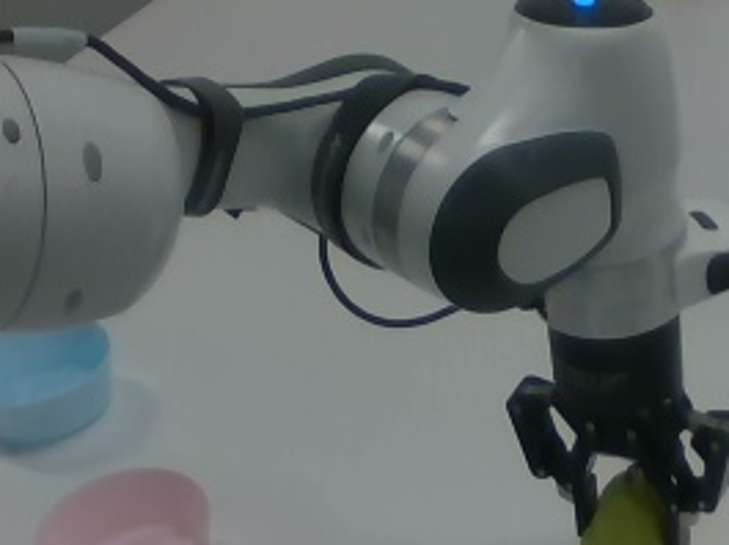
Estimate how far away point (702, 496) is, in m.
0.962
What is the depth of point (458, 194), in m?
0.775
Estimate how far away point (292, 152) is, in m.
0.844
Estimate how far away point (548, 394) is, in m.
0.984
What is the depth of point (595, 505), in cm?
103.4
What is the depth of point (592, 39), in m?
0.798
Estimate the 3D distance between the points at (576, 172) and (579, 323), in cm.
12.1
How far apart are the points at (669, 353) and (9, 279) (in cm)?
41.4
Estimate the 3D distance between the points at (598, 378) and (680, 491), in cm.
10.8
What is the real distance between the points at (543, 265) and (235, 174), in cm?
15.8
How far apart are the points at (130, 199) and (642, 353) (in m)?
0.355
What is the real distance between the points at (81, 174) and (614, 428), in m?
0.428
